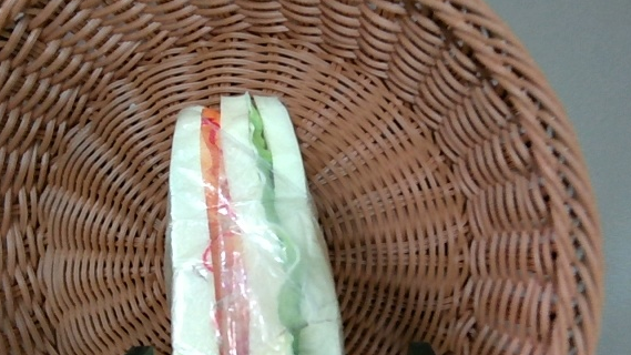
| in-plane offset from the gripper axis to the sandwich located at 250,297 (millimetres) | left: 5, up: 29 |
